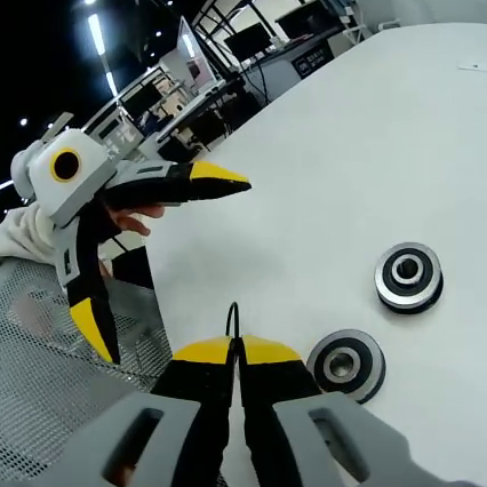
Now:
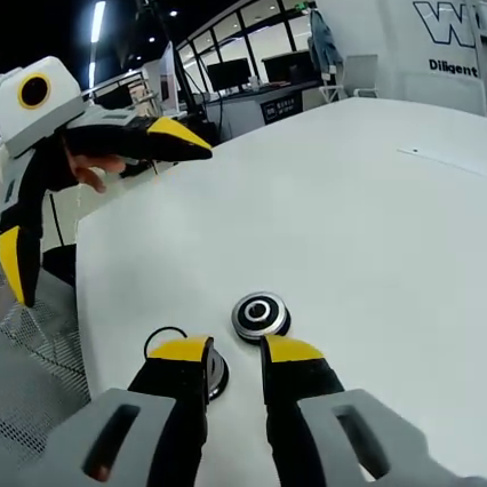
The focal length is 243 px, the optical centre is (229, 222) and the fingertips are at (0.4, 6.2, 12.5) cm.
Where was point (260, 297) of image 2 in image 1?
[407, 250]
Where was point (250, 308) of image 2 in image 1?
[398, 265]
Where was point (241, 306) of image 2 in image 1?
[386, 265]
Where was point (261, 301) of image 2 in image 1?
[410, 255]
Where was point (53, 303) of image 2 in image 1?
[130, 312]
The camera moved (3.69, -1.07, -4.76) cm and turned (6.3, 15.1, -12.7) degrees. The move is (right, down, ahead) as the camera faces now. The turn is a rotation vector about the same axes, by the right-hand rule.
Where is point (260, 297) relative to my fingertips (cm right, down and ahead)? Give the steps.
In image 1: (407, 250)
Lens distortion: too large to triangulate
Depth by eye ~ 18.0 cm
Right of the camera ~ 2.3 cm
Down from the camera ~ 5.8 cm
From the fingertips = (right, down, depth) - fingertips = (2.3, 5.8, 18.0) - (0.4, 6.2, 12.5) = (1.9, -0.4, 5.5) cm
Would the fingertips close on that exact spot? no
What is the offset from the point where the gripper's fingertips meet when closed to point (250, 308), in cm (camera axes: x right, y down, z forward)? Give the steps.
In image 1: (398, 265)
Lens distortion: too large to triangulate
Depth by eye ~ 17.3 cm
Right of the camera ~ 1.6 cm
Down from the camera ~ 6.4 cm
From the fingertips = (right, down, depth) - fingertips = (1.6, 6.4, 17.3) - (0.4, 6.2, 12.5) = (1.2, 0.2, 4.8) cm
Would the fingertips close on that exact spot? no
